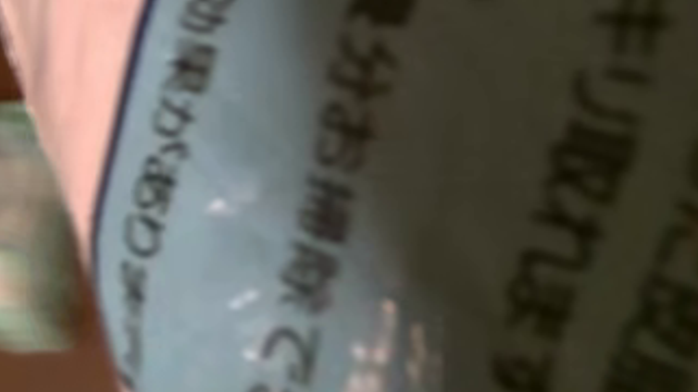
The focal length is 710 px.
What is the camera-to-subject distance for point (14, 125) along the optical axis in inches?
12.49

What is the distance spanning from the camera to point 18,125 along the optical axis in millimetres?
317

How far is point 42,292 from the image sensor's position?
0.30 metres

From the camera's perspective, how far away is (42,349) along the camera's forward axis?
1.046 feet
